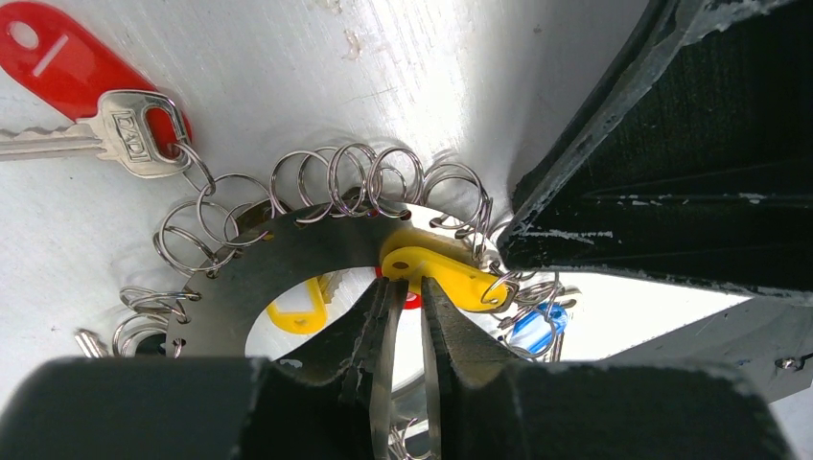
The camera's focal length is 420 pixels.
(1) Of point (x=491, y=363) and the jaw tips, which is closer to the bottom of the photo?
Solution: point (x=491, y=363)
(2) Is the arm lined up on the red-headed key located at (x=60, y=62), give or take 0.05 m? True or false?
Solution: false
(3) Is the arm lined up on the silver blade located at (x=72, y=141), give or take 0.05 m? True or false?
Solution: false
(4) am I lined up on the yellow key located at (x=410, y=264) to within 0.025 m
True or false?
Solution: true
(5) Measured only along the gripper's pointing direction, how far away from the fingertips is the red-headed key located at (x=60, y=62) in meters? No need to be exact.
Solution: roughly 0.02 m
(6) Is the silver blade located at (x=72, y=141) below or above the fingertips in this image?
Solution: above
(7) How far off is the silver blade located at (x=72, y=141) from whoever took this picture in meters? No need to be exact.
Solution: roughly 0.11 m
